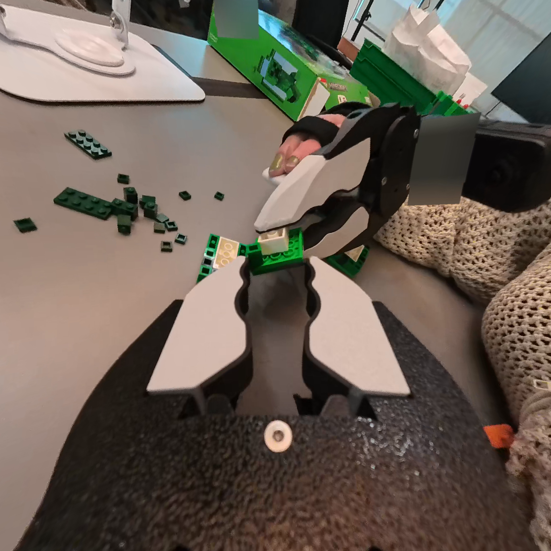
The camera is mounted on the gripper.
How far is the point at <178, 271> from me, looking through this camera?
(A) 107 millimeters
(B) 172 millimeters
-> B
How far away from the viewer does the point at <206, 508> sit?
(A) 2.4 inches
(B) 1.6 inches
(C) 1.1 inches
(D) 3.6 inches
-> B
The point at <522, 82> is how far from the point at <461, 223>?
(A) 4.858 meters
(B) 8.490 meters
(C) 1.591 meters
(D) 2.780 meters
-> D
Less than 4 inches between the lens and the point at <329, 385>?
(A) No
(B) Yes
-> B
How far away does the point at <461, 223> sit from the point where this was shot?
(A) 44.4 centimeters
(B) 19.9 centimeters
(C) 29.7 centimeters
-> C
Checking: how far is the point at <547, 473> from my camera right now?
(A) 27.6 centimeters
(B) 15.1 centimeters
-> B
